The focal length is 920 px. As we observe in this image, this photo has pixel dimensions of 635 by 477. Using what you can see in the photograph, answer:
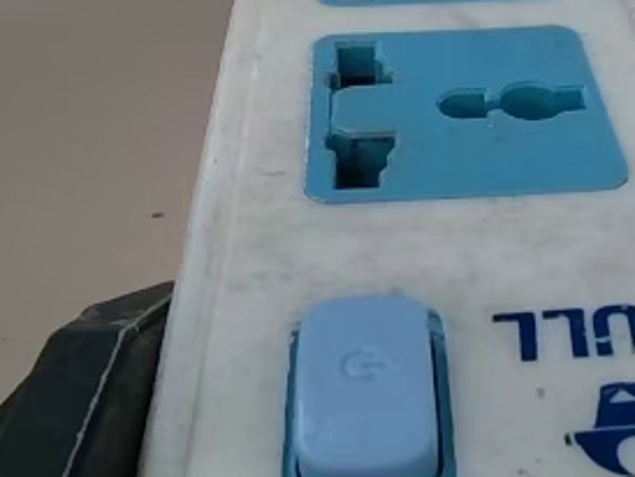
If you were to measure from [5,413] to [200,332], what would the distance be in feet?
0.05

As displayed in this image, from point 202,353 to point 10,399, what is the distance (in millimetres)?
15

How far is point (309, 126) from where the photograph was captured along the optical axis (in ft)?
0.33

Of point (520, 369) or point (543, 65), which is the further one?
point (543, 65)

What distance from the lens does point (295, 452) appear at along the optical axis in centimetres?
6.6

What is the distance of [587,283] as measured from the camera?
0.252 ft

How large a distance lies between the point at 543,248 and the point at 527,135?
18 millimetres

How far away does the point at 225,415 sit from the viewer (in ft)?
0.23

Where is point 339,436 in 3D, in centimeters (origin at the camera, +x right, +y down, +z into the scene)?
(0.2, 1.4, 6.5)

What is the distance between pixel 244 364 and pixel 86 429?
0.01 meters

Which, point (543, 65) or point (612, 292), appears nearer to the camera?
point (612, 292)

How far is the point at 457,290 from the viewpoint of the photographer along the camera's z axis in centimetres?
7.7

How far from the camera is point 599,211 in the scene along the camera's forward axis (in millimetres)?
84

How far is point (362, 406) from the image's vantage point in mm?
67

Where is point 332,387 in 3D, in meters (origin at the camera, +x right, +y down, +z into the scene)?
(0.001, 0.011, 0.068)

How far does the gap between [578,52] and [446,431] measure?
5.8cm

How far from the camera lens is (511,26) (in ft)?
0.37

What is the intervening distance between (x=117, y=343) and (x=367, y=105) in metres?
0.04

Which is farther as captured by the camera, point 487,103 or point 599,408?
point 487,103

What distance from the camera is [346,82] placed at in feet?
0.37

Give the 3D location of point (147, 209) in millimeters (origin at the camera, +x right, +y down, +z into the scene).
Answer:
(-26, -5, 145)
